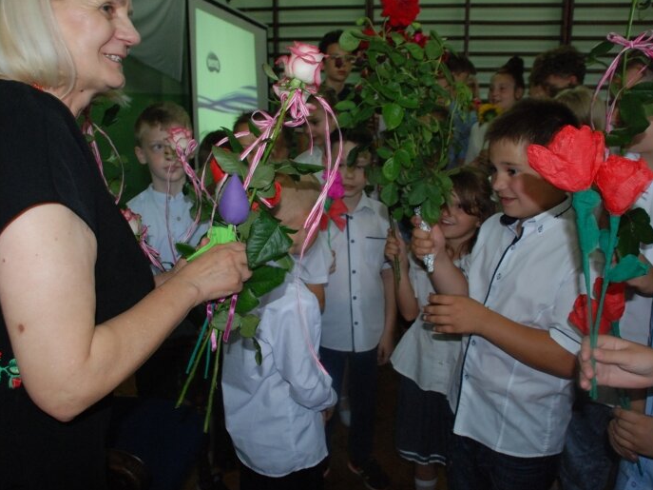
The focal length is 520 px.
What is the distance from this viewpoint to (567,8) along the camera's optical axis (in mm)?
6537

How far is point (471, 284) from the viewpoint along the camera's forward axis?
1.60 metres

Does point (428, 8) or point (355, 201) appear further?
point (428, 8)

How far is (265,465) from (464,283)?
811 millimetres

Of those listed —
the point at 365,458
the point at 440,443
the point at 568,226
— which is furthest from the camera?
the point at 365,458

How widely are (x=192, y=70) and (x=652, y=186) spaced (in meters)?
4.29

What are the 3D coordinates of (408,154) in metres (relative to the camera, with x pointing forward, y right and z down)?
(1.34, 0.21, -0.23)

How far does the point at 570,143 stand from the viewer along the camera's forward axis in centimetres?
73

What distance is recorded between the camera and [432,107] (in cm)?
141

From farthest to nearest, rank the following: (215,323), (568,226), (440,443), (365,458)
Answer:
(365,458) → (440,443) → (568,226) → (215,323)

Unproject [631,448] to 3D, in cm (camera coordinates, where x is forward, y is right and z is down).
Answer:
(110, 66, 44)

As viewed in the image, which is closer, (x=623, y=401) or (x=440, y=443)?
(x=623, y=401)

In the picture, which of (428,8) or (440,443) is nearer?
(440,443)

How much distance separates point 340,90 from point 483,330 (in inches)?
97.2

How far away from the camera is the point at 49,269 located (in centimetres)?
67

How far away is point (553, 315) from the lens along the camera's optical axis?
132 cm

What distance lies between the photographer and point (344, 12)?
730 centimetres

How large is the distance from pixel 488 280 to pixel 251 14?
7012 millimetres

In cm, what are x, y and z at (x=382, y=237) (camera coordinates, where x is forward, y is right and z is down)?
(226, 25, -3)

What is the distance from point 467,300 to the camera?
4.54 ft

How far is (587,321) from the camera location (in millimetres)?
914

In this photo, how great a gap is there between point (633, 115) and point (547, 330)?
0.59 meters

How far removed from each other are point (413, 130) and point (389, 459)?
1697 millimetres
